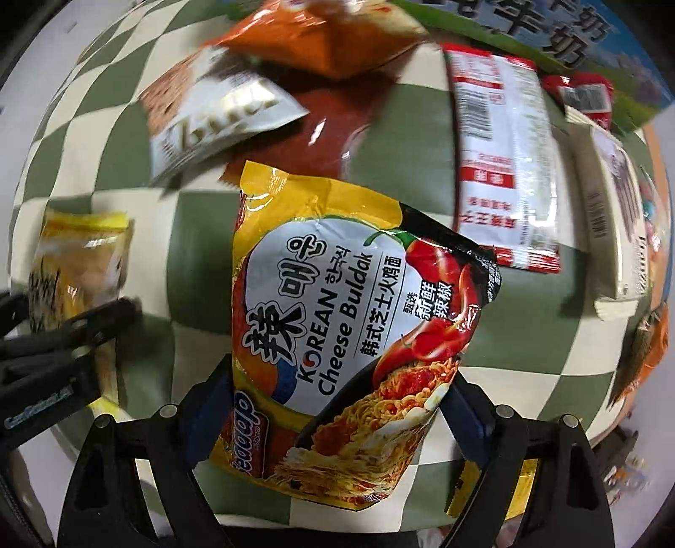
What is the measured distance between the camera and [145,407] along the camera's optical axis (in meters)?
0.130

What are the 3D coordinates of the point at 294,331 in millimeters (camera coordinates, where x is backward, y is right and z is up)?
(-85, -13, -16)

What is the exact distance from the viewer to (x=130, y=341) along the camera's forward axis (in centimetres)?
13.0

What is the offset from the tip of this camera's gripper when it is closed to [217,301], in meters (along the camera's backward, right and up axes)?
(0.000, -0.063, 0.027)

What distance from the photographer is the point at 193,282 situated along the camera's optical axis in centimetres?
12.8

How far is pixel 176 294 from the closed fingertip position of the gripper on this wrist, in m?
0.094

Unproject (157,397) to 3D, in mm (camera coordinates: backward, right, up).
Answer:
(-130, -116, -75)

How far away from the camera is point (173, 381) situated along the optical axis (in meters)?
0.130

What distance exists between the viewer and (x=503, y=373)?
0.113m

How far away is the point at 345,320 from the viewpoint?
82 mm

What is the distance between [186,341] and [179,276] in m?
0.037

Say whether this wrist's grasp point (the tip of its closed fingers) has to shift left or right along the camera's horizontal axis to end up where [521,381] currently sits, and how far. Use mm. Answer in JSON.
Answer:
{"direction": "right", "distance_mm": 106}

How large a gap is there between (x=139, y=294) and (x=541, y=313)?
0.237m

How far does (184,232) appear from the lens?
0.128 m

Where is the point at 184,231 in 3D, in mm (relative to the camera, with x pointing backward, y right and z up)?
(-128, -84, 29)

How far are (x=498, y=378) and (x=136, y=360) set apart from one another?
0.719 feet

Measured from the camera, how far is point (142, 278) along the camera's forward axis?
0.422 feet

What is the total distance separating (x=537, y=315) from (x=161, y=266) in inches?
8.46

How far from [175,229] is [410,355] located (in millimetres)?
137

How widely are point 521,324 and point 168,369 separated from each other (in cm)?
20.4

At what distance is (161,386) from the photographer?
0.426 feet
